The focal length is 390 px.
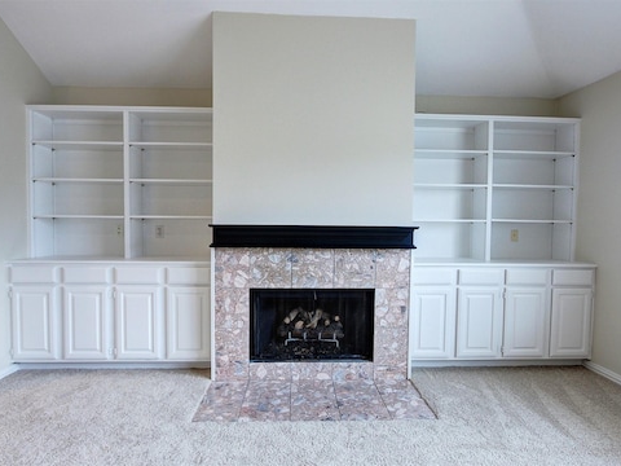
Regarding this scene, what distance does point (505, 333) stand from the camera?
340 cm

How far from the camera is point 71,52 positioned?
3.41 m

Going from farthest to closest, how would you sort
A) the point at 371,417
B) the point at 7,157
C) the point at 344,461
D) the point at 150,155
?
the point at 150,155 → the point at 7,157 → the point at 371,417 → the point at 344,461

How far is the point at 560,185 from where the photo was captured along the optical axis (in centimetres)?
375

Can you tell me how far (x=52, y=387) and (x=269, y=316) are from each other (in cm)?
171

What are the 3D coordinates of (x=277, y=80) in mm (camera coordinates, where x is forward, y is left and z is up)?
(3077, 258, 1192)

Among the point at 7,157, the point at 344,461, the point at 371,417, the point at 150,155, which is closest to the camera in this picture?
the point at 344,461

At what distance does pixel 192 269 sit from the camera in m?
3.24

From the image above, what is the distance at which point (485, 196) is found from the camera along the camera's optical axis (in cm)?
366

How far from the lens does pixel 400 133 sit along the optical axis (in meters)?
3.13

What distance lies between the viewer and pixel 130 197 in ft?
11.7

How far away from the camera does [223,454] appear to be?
7.07ft

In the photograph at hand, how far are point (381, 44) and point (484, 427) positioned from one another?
284 centimetres

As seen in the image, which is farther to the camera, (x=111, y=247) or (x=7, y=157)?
(x=111, y=247)

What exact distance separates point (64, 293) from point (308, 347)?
206 centimetres

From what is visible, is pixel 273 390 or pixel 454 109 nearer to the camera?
pixel 273 390

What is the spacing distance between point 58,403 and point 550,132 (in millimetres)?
4829

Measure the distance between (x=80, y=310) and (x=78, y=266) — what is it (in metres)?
0.36

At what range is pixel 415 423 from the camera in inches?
97.4

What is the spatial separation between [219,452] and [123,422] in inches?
29.3

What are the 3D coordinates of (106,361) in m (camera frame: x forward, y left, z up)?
(3.33, 1.72, -1.09)

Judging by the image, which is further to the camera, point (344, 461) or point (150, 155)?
point (150, 155)

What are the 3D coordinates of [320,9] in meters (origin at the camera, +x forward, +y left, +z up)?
(3.01, -0.08, 1.71)
